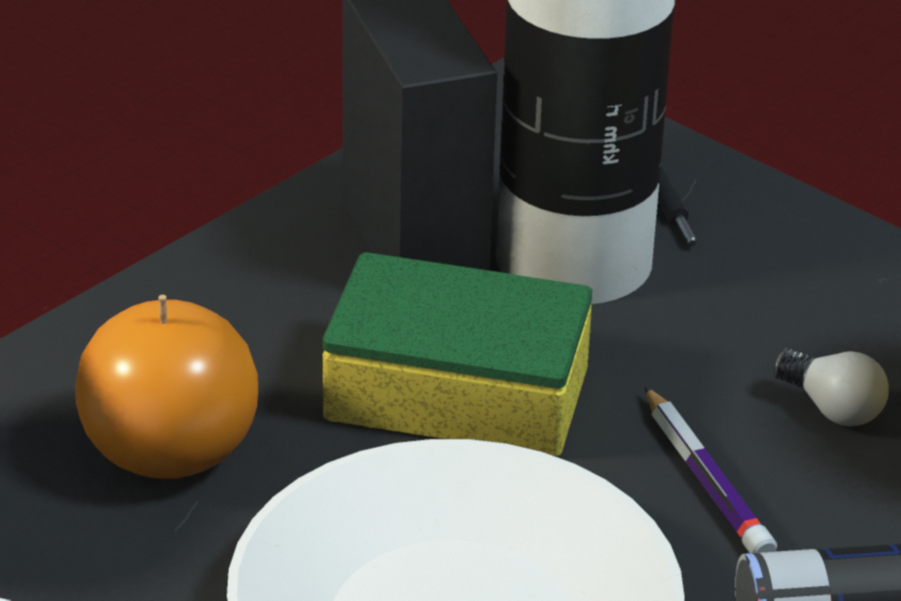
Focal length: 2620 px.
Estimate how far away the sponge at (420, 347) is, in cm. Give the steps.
Real size ≈ 9.6 cm
Opposite edges: (324, 333), (585, 373)
Apparent size = √((585 − 324)² + (373 − 333)²) = 264 px
Distance = focal length × real size ÷ apparent size = 2620 × 9.6 ÷ 264 = 95.3 cm
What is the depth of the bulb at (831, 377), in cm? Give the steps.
Real size ≈ 2.2 cm
Opposite edges: (829, 418), (833, 355)
Apparent size = √((833 − 829)² + (418 − 355)²) = 63 px
Distance = focal length × real size ÷ apparent size = 2620 × 2.2 ÷ 63 = 91.5 cm
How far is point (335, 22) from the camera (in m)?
2.591
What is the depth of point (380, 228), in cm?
98.5
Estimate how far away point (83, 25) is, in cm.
257.3
